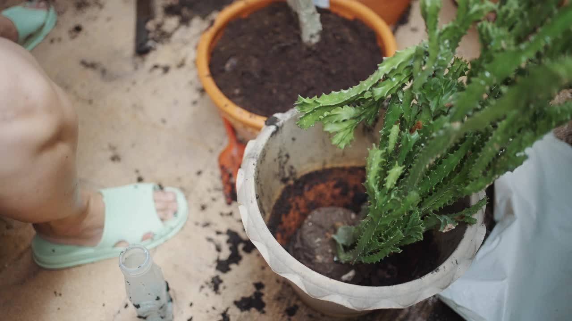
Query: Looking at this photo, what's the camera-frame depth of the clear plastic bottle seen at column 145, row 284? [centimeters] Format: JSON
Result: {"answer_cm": 76.3}
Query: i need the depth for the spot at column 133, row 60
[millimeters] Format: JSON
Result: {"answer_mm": 1114}
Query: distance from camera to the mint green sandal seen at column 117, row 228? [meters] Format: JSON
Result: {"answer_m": 0.896}
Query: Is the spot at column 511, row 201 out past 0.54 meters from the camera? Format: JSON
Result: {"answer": true}
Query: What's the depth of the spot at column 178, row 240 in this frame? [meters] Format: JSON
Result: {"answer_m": 0.917}
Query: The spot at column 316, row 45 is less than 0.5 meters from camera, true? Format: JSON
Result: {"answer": false}
